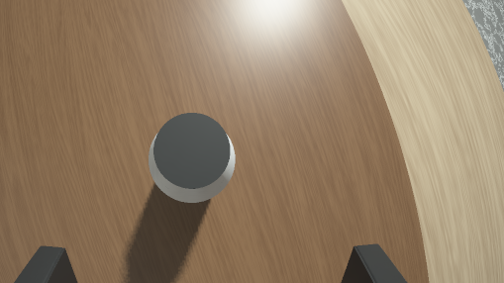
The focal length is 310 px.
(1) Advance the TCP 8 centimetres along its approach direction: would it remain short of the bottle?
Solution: nope
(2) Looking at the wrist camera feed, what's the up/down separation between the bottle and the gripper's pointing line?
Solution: up 2.7 centimetres
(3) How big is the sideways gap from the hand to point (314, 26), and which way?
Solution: right 9.6 centimetres
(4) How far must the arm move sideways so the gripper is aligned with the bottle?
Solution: left 0.7 centimetres
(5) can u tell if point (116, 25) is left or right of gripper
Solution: left
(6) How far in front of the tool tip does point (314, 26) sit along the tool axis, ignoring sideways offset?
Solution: around 20.7 centimetres
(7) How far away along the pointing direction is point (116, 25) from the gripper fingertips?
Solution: around 19.5 centimetres
